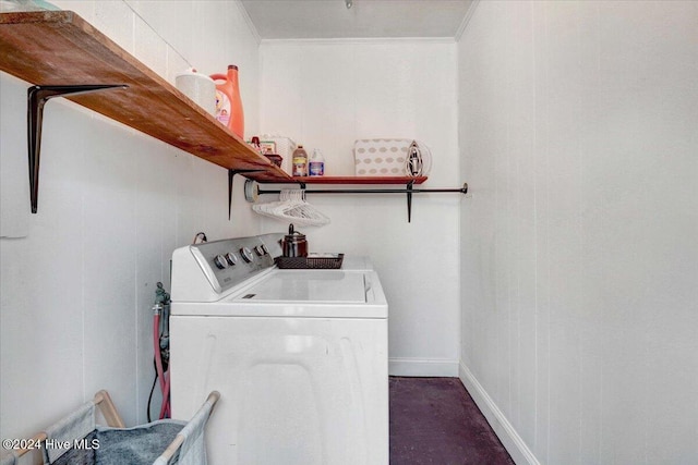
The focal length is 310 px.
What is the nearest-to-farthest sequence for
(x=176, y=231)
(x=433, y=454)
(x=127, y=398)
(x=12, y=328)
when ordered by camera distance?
(x=12, y=328) → (x=127, y=398) → (x=176, y=231) → (x=433, y=454)

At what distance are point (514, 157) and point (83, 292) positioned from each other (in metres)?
1.79

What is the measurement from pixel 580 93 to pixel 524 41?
560 millimetres

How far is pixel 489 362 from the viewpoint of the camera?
6.12ft

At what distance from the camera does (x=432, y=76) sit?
8.06ft

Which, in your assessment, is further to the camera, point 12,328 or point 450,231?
point 450,231

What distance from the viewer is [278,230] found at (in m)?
2.50

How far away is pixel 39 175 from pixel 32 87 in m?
0.20

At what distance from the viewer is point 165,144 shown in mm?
1232

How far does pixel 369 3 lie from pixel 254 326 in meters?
2.16

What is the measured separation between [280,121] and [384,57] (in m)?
0.97

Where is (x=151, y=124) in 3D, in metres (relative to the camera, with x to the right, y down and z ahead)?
(-0.65, -0.36, 1.02)

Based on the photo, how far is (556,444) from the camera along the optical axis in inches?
47.3

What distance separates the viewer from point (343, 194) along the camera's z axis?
2463 mm

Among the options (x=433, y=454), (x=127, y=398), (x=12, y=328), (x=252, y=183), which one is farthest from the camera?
(x=252, y=183)

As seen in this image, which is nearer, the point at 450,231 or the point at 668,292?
the point at 668,292

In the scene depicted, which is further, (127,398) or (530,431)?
(530,431)

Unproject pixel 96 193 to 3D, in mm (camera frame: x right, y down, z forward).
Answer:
(-746, -116, 919)

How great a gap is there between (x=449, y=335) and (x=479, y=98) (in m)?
1.72

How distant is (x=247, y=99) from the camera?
2.20 metres

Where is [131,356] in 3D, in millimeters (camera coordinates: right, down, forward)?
(-736, 420, 1052)

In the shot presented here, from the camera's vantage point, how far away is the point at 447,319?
243 centimetres

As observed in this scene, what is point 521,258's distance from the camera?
4.86 ft
